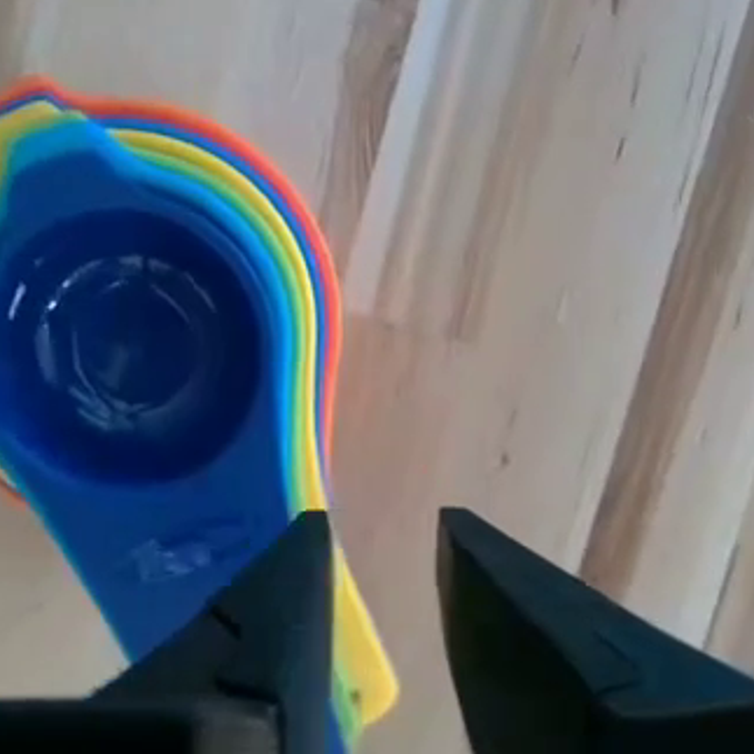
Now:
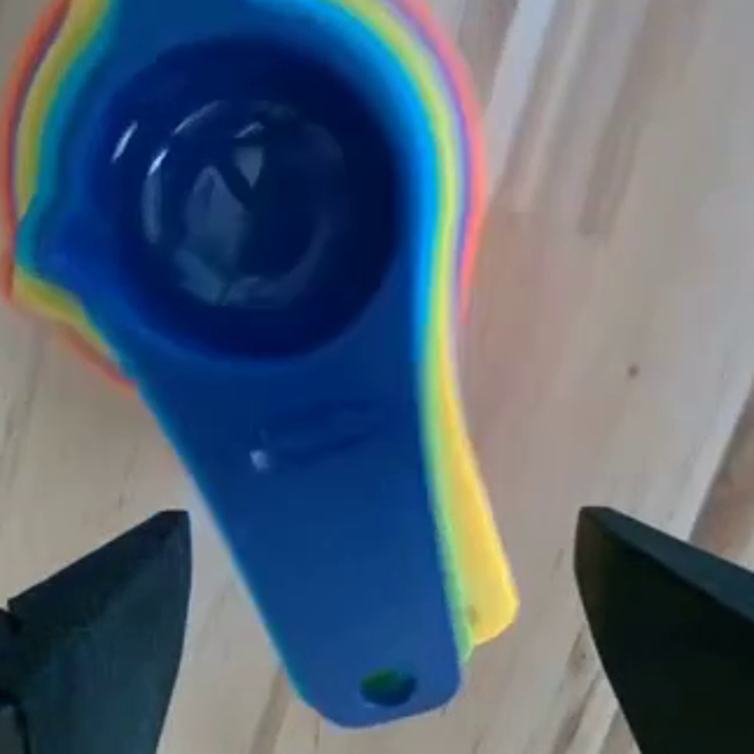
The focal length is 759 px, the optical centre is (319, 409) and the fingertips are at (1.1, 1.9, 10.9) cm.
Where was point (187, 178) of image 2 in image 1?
[75, 326]
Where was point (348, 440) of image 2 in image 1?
[225, 549]
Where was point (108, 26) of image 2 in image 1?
[1, 205]
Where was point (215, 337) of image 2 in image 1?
[104, 462]
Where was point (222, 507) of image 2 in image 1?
[113, 614]
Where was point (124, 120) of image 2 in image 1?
[17, 282]
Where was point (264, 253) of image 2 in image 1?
[147, 388]
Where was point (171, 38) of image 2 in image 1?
[58, 210]
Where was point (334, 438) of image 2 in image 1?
[212, 548]
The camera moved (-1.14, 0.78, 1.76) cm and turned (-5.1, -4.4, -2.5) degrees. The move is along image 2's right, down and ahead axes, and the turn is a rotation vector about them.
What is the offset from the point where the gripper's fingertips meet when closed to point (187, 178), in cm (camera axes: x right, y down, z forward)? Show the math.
Match in image 1: (75, 326)
Lens distortion: small
Without the rotation = (75, 326) rotated by (5.1, 4.4, 2.5) degrees = (140, 250)
Disparity in y = 250 - 178 = 72 px
Pixels from centre = 250 - 409 = -159 px
Depth = (focal length * move down - pixels from centre * move ahead) / disparity = (759 * 0.78 - (-159) * 1.76) / 72 = (592.02 - (-279.84)) / 72 = 871.86 / 72 = 12.1 cm
Right of the camera = (x - centre x) * depth / focal length = (187 - 319) * 12.1 / 759 = -2.1 cm
Down from the camera = (y - centre y) * depth / focal length = (178 - 409) * 12.1 / 759 = -3.7 cm
From the fingertips = (right, down, depth) - fingertips = (-2.1, -3.7, 12.1) - (1.1, 1.9, 10.9) = (-3.2, -5.6, 1.2) cm
Between the fingers? no
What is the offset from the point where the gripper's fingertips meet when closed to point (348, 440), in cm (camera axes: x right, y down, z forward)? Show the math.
Match in image 1: (225, 549)
Lens distortion: small
Without the rotation = (225, 549) rotated by (5.1, 4.4, 2.5) degrees = (280, 477)
Disparity in x = 280 - 348 = -68 px
Pixels from centre = 280 - 319 = -39 px
Depth = (focal length * move right - pixels from centre * move ahead) / disparity = (759 * (-1.14) - (-39) * 1.76) / (-68) = (-865.26 - (-68.64)) / (-68) = -796.62 / (-68) = 11.7 cm
Right of the camera = (x - centre x) * depth / focal length = (348 - 319) * 11.7 / 759 = 0.4 cm
Down from the camera = (y - centre y) * depth / focal length = (440 - 409) * 11.7 / 759 = 0.5 cm
From the fingertips = (right, down, depth) - fingertips = (0.4, 0.5, 11.7) - (1.1, 1.9, 10.9) = (-0.7, -1.4, 0.8) cm
Between the fingers? maybe
